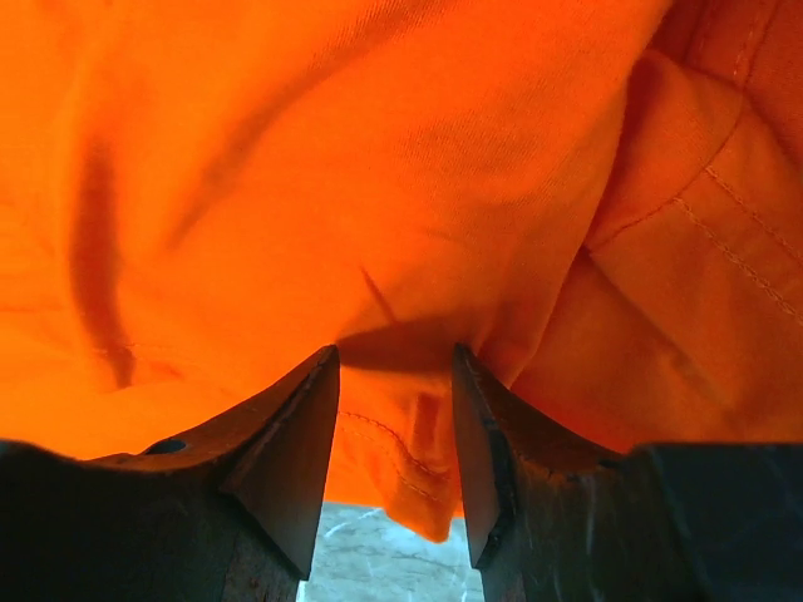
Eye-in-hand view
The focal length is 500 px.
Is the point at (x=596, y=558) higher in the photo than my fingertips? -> No.
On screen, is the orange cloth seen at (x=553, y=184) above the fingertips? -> Yes.
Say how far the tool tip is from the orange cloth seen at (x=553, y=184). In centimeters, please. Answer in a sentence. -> The straight-line distance between the gripper tips and the orange cloth seen at (x=553, y=184) is 7.0 cm.
